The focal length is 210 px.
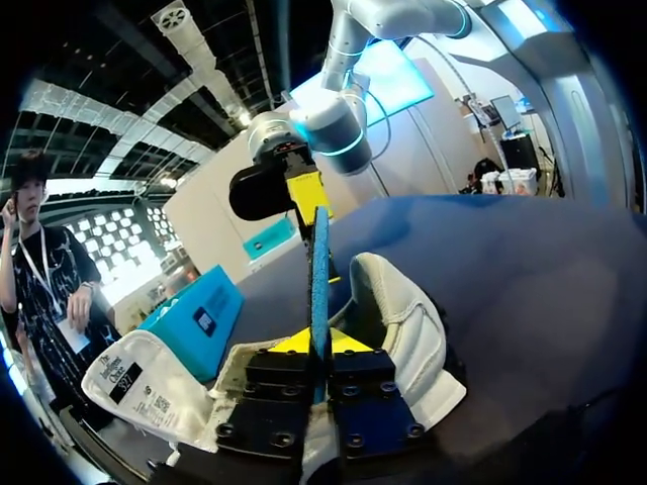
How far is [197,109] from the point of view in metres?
3.892

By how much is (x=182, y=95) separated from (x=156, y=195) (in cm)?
428.9

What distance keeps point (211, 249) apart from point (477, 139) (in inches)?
143.30

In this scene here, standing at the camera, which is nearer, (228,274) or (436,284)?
(436,284)

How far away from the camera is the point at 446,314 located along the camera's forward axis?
18.7 centimetres

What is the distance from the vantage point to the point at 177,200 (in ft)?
6.917

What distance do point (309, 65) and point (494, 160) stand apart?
4810 millimetres

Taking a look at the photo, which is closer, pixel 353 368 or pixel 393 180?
pixel 353 368

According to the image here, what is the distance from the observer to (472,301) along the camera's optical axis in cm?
17.7

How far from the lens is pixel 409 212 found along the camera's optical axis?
1.739ft

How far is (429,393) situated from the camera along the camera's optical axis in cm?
10.0

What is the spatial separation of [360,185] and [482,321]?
208.4 cm

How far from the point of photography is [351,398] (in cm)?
6.3

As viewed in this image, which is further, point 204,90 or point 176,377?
point 204,90

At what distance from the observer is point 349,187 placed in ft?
6.899

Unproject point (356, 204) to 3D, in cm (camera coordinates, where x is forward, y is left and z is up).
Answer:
(215.3, -35.7, 44.3)

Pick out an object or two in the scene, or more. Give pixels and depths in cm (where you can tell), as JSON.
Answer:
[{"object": "shoe", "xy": [404, 323], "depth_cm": 9.7}, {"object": "insole", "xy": [320, 274]}]

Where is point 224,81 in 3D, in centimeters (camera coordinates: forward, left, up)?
(324.7, 210.9, 362.7)
